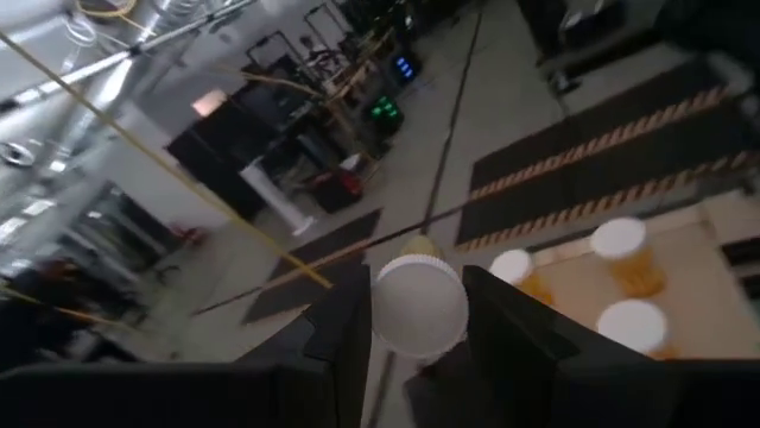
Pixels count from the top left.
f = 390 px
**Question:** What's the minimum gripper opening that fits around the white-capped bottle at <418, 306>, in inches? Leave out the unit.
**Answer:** 1.0

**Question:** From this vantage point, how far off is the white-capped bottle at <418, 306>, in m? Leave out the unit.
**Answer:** 0.101

